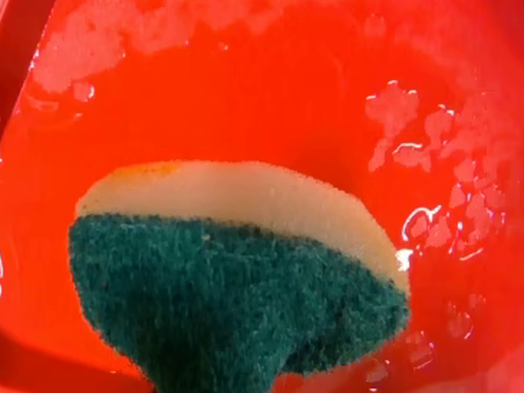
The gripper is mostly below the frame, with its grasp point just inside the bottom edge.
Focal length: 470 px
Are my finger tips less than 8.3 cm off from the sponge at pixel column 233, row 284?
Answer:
Yes
